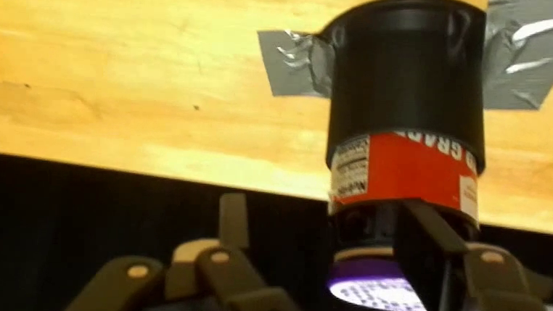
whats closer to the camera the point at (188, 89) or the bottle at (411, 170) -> the bottle at (411, 170)
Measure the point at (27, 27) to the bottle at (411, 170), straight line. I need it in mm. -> about 253 mm
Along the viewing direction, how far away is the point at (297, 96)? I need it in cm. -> about 36.7 cm
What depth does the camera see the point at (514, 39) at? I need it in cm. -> about 29.3 cm
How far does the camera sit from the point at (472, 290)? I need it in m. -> about 0.113 m
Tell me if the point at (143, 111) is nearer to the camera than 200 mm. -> no
